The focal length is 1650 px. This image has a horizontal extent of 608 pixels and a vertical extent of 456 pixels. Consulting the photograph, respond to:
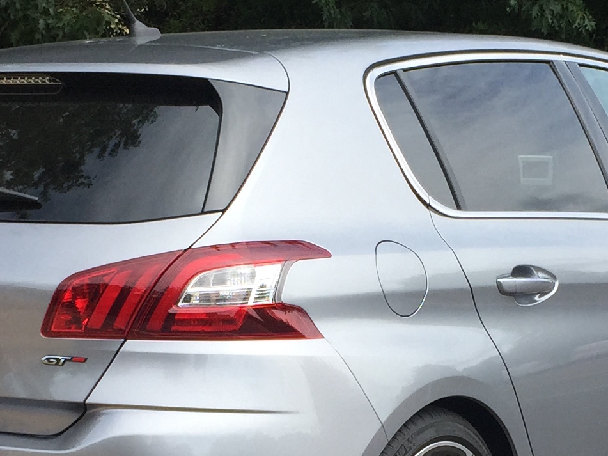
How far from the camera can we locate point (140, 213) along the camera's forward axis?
3675 millimetres

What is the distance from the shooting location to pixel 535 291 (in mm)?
4290

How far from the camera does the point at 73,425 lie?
140 inches

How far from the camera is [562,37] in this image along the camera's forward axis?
1578cm

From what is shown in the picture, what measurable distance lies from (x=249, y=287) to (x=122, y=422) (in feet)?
1.32

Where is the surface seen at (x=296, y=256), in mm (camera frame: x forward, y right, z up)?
(3702, -17, -64)

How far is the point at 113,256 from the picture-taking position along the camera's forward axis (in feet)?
11.8

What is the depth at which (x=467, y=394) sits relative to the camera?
3.99 m

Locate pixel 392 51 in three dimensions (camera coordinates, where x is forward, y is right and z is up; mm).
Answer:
(4435, 236, 467)

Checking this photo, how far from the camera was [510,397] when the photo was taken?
163 inches

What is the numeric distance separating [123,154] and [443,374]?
91cm

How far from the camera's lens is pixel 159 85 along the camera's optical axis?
12.9 feet

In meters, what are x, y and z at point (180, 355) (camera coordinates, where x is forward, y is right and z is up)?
(3.53, -0.26, -0.27)

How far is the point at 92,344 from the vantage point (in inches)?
140

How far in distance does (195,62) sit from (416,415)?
3.28 feet

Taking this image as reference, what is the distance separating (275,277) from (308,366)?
21 centimetres
